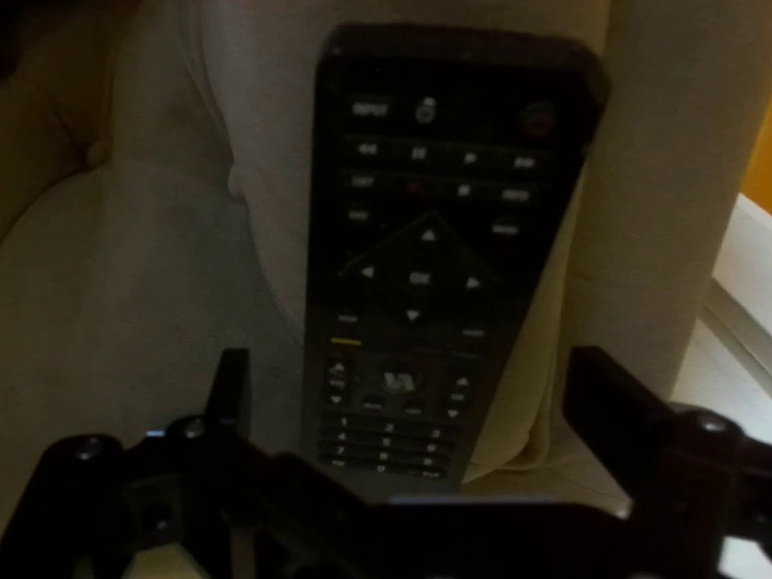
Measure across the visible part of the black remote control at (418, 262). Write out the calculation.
Real size ≈ 5.7 cm
Endpoints: (308, 255), (543, 270)
Apparent size = √((543 − 308)² + (270 − 255)²) = 235 px
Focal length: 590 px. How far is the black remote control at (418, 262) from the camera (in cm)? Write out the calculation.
Depth = focal length × real size / apparent size = 590 × 5.7 / 235 = 14.3 cm
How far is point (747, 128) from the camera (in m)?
0.19
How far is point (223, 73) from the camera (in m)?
0.21
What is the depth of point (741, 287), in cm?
39.5
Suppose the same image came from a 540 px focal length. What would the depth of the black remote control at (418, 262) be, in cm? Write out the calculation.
Depth = focal length × real size / apparent size = 540 × 5.7 / 235 = 13.1 cm
